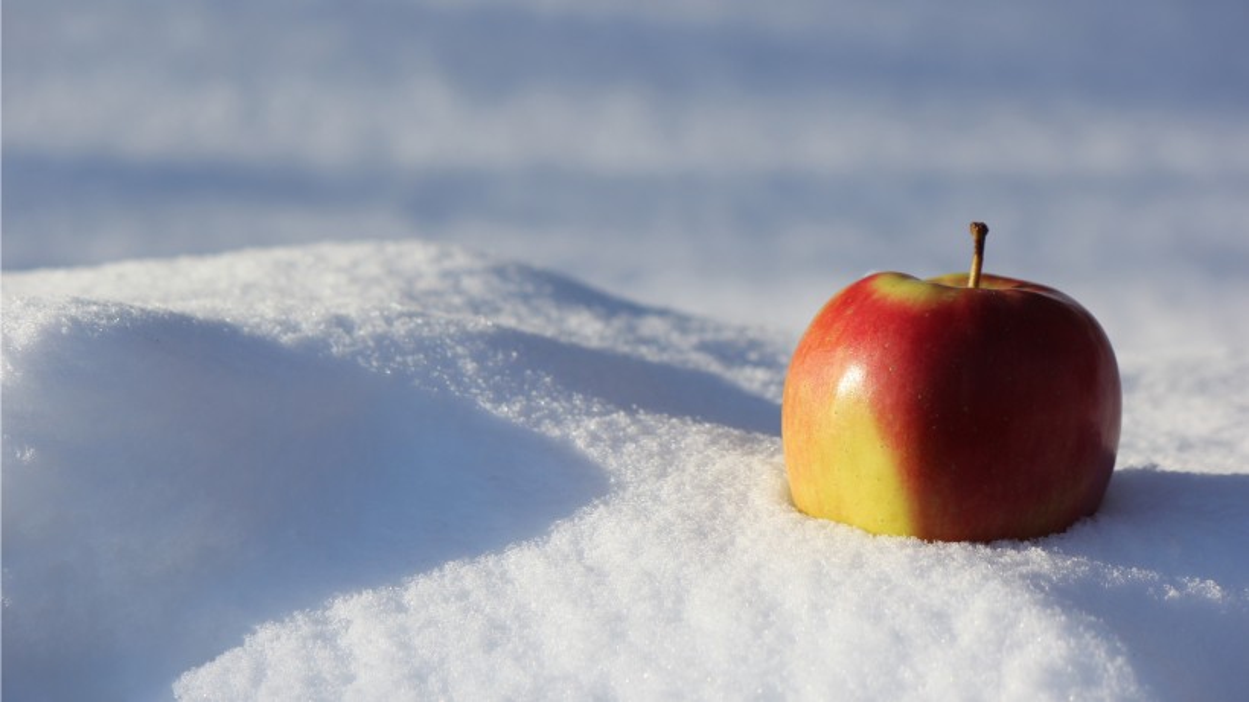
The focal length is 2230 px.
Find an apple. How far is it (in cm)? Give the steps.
Pixel: (952, 408)
Edge pixels: (782, 408), (1120, 405)
Size in the image = sqrt((1120 - 782)**2 + (408 - 405)**2) = 338 px
Physical size ~ 7.5 cm
Depth = focal length * physical size / size in the image = 2230 * 7.5 / 338 = 49.5 cm
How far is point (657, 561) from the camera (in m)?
0.497
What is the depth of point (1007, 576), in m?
0.476
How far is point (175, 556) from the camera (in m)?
0.503
